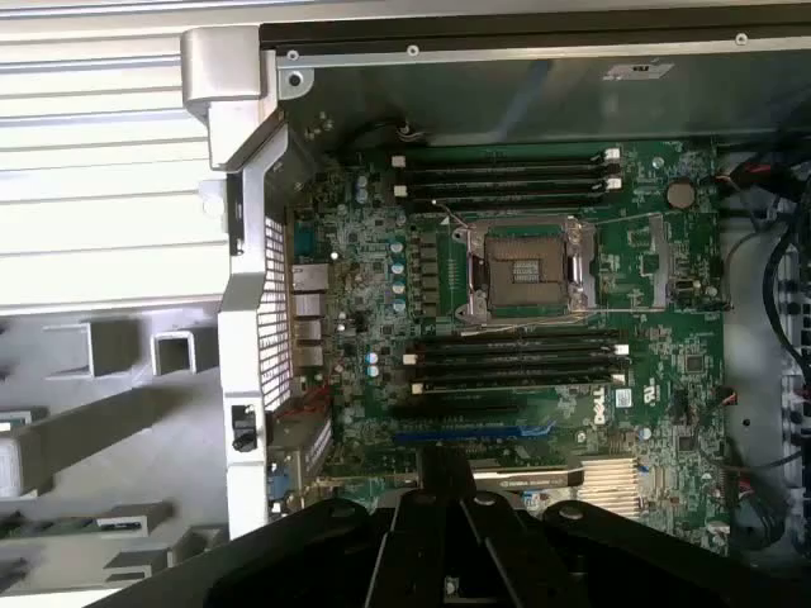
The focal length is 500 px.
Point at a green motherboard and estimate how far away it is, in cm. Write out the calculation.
Position in the image: (615, 424)
Edges: (323, 352), (721, 345)
Apparent span = √((721 - 323)² + (352 - 345)²) = 398 px
Real span ≈ 28.8 cm
Distance from the camera = focal length · real span / apparent span = 500 · 28.8 / 398 = 36.2 cm
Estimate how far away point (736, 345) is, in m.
0.374
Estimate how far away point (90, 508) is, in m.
0.372
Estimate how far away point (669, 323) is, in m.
0.360
